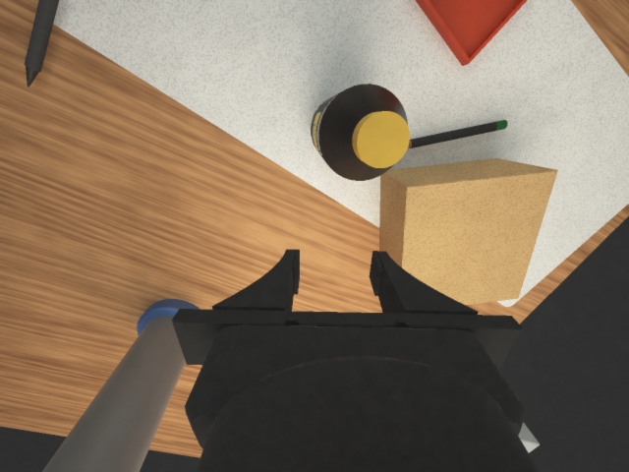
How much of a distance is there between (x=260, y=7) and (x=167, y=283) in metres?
0.327

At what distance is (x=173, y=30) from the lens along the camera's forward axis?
0.231 meters

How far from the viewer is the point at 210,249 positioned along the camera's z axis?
12.79 inches

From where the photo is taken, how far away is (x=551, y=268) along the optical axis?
378 mm

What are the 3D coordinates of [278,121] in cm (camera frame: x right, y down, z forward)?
(-3.8, -12.1, 26.9)

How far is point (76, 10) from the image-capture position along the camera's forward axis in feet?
0.724

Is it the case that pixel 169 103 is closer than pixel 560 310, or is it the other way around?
pixel 169 103

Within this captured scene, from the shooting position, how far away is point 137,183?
0.285 meters

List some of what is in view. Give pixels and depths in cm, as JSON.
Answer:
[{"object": "box", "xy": [465, 224], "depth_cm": 24.8}, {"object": "pen", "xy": [458, 134], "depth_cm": 27.8}, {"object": "bottle", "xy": [370, 135], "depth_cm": 14.1}]

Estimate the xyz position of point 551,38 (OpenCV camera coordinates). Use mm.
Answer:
(237, -197, 255)

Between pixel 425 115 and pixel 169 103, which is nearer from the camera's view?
pixel 169 103

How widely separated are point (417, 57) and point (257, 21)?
0.156 meters

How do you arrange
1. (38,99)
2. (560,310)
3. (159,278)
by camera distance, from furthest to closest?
1. (560,310)
2. (159,278)
3. (38,99)

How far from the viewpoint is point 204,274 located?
0.340m

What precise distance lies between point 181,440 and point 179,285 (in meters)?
0.359

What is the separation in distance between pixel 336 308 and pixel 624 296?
185.9cm

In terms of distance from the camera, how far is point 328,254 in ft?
1.116

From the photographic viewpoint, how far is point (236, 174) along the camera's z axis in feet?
0.947
